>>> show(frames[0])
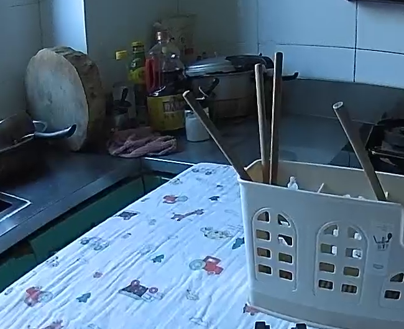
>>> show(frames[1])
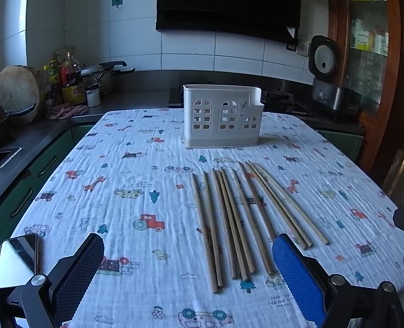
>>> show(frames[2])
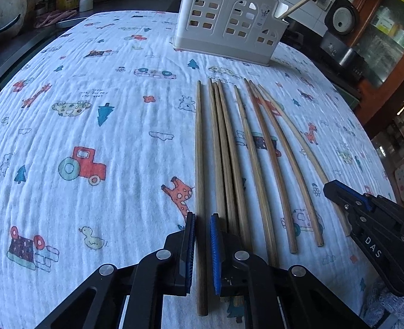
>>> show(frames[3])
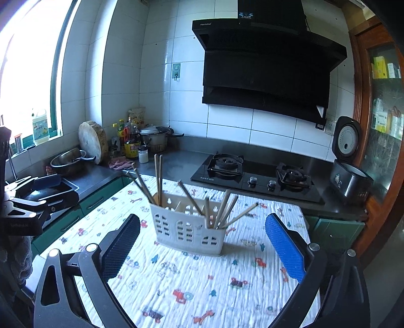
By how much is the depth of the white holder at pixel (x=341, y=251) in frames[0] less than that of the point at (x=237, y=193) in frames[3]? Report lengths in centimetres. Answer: 41.3 cm
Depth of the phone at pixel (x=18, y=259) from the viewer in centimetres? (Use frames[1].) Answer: 18.0 cm
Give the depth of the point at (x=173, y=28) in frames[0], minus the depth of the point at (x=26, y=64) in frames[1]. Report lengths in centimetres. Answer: 63.3 cm
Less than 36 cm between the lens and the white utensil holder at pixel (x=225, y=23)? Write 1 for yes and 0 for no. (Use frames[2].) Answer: 1
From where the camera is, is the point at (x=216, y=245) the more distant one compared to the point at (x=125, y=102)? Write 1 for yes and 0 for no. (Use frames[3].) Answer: 0
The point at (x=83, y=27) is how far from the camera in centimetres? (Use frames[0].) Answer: 106.1 cm
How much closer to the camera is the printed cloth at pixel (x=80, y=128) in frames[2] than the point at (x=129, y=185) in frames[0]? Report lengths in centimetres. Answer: 78.0 cm
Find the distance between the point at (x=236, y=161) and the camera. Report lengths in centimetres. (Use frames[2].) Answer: 16.0 cm
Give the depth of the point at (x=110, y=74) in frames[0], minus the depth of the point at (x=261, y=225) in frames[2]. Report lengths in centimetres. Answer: 101.5 cm
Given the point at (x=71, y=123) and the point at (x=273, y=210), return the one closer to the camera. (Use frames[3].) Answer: the point at (x=273, y=210)
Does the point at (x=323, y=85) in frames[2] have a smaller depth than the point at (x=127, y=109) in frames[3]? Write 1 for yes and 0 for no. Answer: 1
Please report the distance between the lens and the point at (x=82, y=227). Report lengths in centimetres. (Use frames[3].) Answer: 39.7 cm
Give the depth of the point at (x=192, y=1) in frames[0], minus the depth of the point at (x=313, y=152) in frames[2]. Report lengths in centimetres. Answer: 112.1 cm
